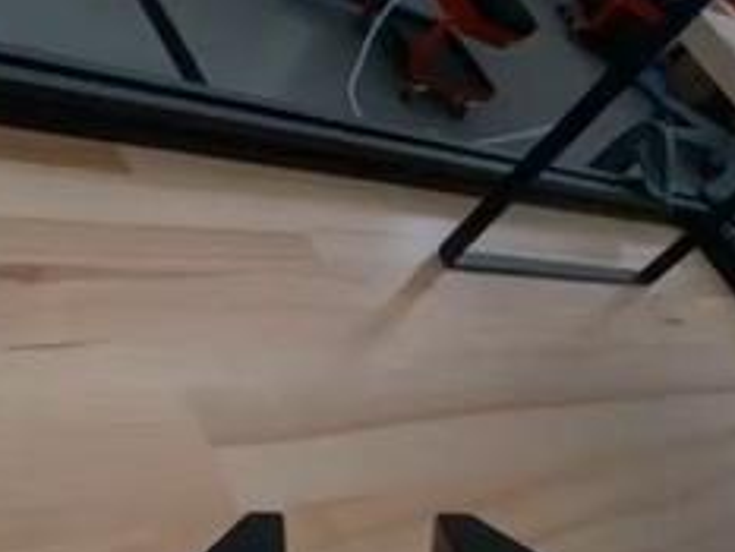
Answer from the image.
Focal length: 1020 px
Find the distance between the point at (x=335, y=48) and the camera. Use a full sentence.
The point at (x=335, y=48) is at a depth of 2.811 m.
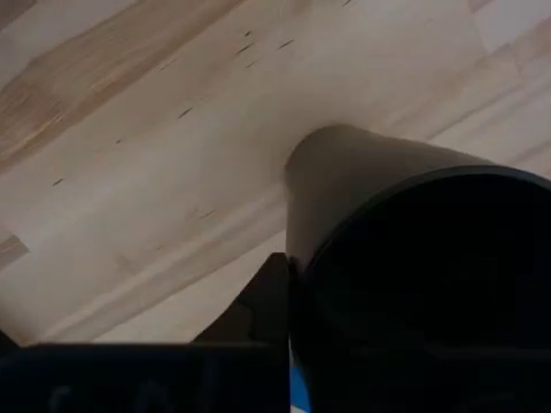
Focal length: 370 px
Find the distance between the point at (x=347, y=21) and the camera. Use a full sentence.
The point at (x=347, y=21) is at a depth of 0.182 m.
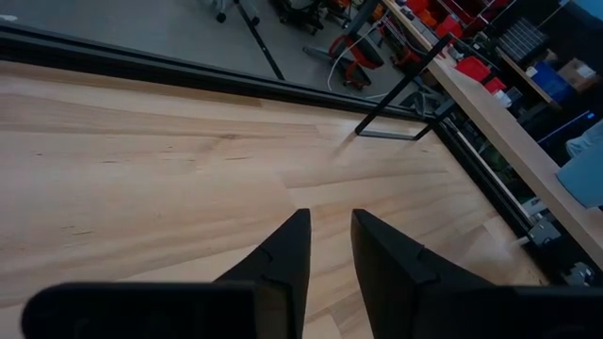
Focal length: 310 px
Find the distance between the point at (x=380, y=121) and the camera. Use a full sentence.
The point at (x=380, y=121) is at a depth of 0.553 m.
